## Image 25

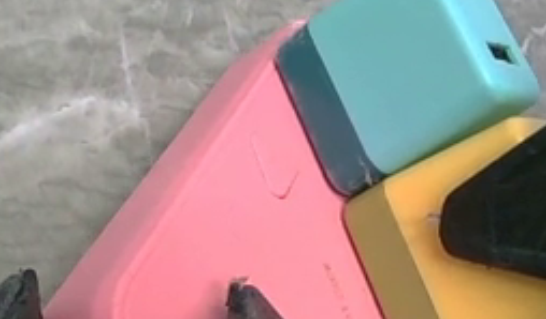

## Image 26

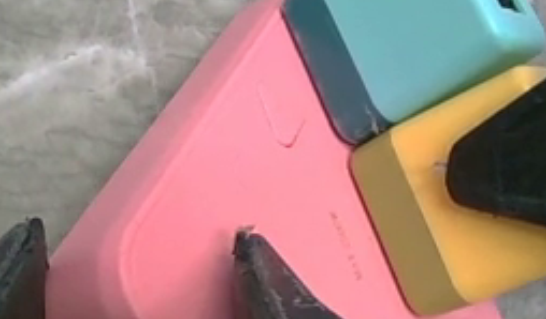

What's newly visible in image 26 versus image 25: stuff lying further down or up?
Down

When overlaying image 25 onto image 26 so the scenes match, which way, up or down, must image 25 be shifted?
Up

